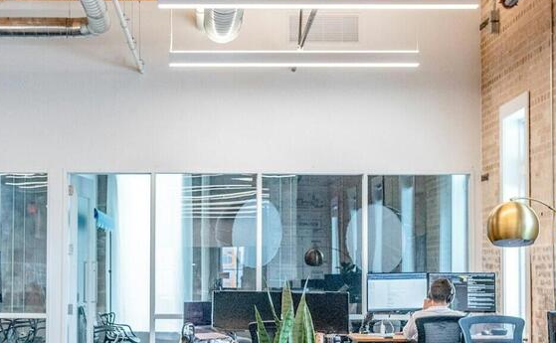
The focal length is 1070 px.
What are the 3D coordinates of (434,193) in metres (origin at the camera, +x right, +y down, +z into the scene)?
(1.64, 0.23, 11.47)

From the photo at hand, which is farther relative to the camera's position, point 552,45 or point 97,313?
point 97,313

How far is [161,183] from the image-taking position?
11288 millimetres

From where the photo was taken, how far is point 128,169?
11167 millimetres

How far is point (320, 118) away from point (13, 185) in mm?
3315

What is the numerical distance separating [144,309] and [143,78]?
2.48m

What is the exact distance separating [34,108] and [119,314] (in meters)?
2.45

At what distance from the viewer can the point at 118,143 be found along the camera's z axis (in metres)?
11.2

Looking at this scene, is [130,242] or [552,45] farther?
[130,242]

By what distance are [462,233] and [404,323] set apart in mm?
1147

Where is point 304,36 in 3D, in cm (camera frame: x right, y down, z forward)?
(26, -133, 1066)

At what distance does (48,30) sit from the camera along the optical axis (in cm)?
1056

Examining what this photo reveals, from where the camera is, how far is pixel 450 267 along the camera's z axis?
11389 mm

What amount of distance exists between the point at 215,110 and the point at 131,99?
0.89 m

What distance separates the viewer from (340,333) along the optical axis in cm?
817

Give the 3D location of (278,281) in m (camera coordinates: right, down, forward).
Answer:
(0.00, 1.16, 11.26)

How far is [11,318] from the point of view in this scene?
35.8 ft

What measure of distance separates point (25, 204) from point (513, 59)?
510 cm

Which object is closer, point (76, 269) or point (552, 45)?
point (552, 45)

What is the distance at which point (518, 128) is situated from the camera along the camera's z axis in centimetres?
1054

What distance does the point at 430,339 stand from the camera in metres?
8.50
